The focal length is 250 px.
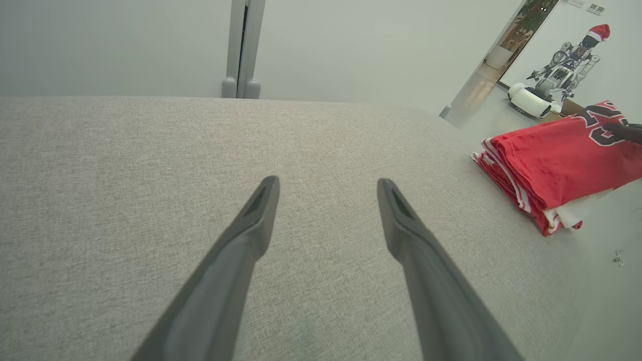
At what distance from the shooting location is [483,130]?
197.7 cm

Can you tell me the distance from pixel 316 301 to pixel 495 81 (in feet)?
15.502

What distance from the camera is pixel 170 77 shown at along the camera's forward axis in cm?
59.8

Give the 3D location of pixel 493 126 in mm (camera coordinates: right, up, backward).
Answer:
(1528, 414, -2138)

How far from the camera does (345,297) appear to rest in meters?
0.195

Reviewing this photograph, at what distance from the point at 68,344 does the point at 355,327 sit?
0.177m

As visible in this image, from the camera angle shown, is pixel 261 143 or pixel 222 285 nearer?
pixel 222 285

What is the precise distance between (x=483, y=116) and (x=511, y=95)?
113.5 cm

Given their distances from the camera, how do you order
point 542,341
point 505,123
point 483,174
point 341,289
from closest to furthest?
point 341,289
point 542,341
point 483,174
point 505,123

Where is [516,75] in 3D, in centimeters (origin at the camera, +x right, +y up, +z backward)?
(282.8, 141.2, -344.0)

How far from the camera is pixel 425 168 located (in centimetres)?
38.0

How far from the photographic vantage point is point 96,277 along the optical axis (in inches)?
5.85

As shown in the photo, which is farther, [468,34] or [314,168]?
[468,34]

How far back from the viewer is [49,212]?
0.542 ft

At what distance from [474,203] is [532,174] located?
0.124 m

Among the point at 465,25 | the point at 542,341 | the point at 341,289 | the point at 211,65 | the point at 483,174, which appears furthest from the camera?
the point at 465,25

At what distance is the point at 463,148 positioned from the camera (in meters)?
0.501

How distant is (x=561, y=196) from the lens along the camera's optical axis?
0.365 metres

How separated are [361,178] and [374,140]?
0.362 feet

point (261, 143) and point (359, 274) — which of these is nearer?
point (359, 274)

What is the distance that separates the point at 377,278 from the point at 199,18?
642mm

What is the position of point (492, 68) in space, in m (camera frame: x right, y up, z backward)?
(2.967, 1.820, -4.143)

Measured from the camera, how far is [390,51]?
842 mm
